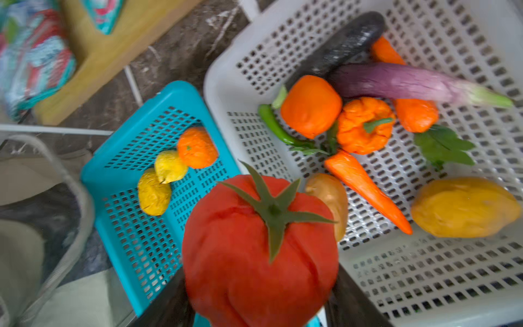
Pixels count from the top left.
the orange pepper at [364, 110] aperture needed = 6.4 centimeters
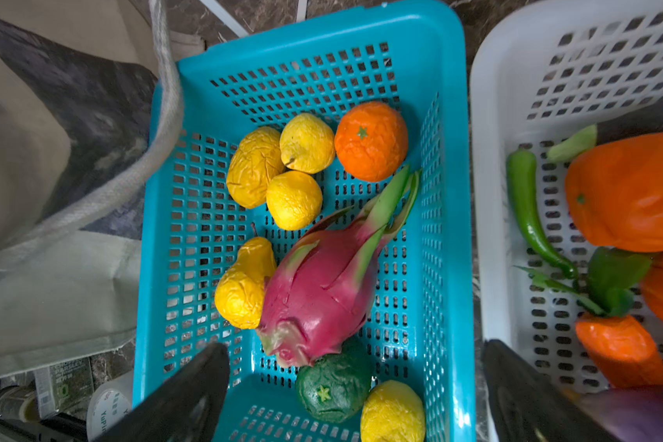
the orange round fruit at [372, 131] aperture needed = 6.4 centimeters
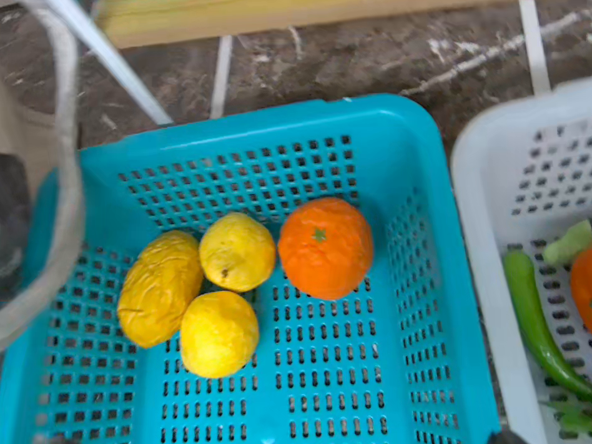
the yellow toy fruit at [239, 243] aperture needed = 5.5 centimeters
